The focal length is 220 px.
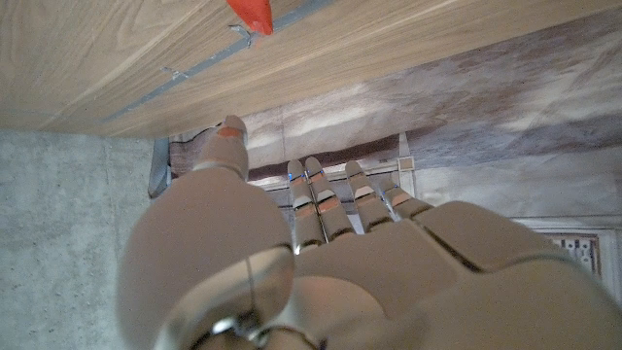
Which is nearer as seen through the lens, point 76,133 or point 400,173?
point 400,173

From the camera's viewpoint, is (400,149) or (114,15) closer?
(114,15)

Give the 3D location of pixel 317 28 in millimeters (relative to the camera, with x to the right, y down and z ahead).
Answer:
(14, -185, 288)

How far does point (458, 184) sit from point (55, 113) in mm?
881

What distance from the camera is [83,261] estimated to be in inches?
28.50

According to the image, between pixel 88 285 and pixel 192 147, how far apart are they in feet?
1.796

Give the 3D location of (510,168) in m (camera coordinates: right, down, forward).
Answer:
(0.324, -0.017, 0.344)

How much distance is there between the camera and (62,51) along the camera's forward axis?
0.288 meters

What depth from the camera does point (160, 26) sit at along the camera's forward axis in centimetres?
26.1

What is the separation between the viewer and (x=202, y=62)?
347mm

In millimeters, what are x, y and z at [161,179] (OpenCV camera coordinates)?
(-614, -3, 920)

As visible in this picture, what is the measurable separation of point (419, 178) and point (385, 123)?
124mm

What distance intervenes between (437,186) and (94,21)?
0.530 meters

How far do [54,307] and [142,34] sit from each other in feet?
2.858

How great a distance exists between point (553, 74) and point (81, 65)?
2.339 feet

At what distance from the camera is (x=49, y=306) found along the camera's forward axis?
658 mm

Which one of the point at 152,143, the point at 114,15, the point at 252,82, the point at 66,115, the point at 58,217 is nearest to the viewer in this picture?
the point at 114,15

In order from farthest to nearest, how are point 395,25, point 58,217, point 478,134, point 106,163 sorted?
point 106,163, point 58,217, point 478,134, point 395,25

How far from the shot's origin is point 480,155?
1.198 ft

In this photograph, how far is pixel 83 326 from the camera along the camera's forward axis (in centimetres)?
71.8

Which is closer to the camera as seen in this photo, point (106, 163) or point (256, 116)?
point (256, 116)

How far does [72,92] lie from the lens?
0.415 metres

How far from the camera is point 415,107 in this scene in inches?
16.68
